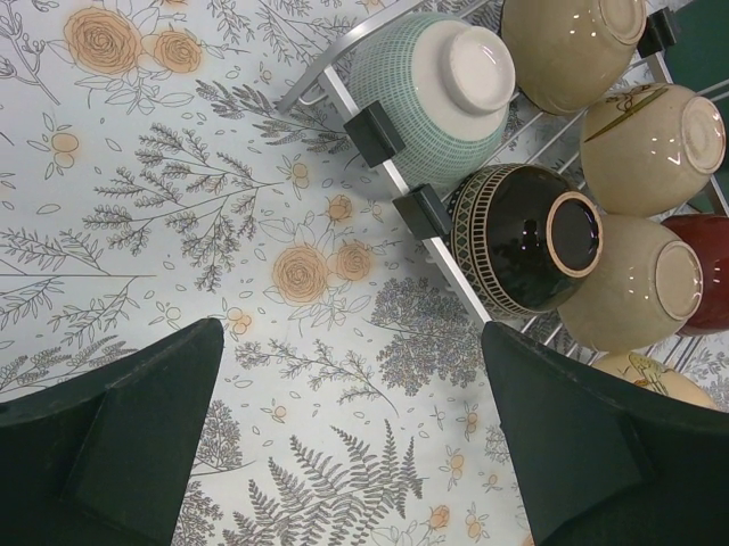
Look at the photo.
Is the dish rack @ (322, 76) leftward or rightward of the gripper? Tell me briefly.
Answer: Left, I think.
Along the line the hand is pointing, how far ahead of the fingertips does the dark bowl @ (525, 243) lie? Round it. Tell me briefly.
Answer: 10 centimeters forward.
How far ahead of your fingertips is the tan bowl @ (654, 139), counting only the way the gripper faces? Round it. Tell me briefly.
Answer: 21 centimeters more.
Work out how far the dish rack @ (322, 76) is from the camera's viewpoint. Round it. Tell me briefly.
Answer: Approximately 25 centimeters.
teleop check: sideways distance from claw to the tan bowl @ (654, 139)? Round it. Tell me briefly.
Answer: 22 centimeters right.
